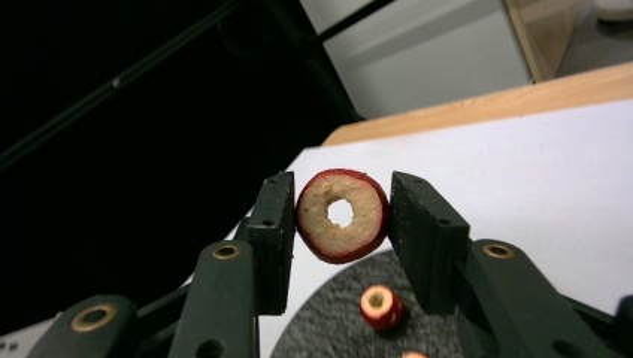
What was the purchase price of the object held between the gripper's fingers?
The price cannot be determined from the photograph.
which of the spot at pixel (370, 166) and the spot at pixel (372, 206) does the camera see from farther away
spot at pixel (370, 166)
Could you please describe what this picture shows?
A dark two-fingered gripper holds a red-rimmed, ring-shaped object with a pale face and a hole through its centre, above a white surface on which a dark grey round item and smaller red pieces can be seen.
So how far away from us is the spot at pixel (353, 140) in this picture in m?
0.602
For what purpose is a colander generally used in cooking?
A colander is used to drain liquid from foods such as pasta or washed vegetables.
So how far away from us is the plate at (329, 328) in this picture in m?
0.263
Length of the straight line joining the spot at pixel (353, 140) and the plate at (329, 328) in m?
0.394
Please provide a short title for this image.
Gripper Holding a Red-Rimmed Ring
